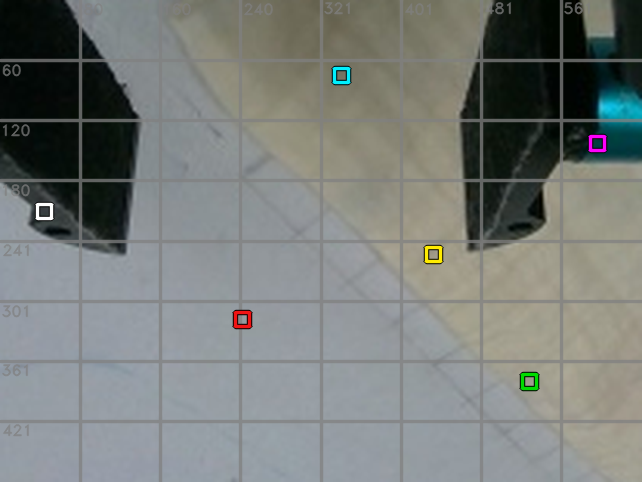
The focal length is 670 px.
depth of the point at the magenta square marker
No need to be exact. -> about 3 in
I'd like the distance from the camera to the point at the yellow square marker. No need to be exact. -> about 7 in
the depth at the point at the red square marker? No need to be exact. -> about 7 in
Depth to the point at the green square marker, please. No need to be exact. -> about 8 in
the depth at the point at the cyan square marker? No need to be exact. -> about 5 in
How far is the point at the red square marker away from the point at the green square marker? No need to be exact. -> about 3 in
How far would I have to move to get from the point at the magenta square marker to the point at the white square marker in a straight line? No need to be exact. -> about 3 in
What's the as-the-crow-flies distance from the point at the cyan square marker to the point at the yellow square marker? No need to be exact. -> about 2 in
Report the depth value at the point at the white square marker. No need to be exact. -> about 3 in
